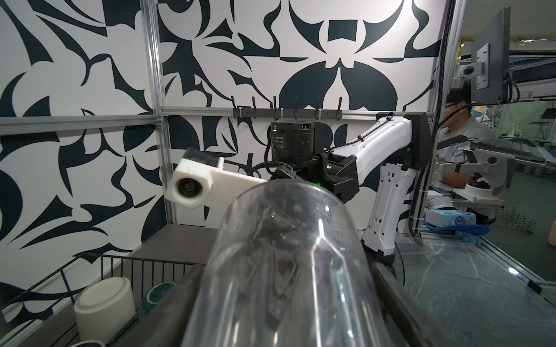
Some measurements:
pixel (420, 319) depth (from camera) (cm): 5.6
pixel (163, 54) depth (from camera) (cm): 73.9
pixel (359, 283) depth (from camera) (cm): 7.0
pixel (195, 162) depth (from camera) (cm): 16.9
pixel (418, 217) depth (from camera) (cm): 73.8
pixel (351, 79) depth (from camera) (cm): 68.1
